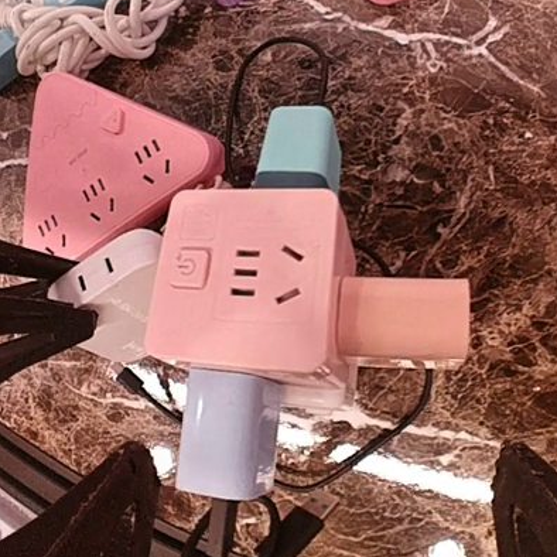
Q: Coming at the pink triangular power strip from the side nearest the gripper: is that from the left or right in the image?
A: right
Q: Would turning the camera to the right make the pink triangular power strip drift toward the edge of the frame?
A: yes
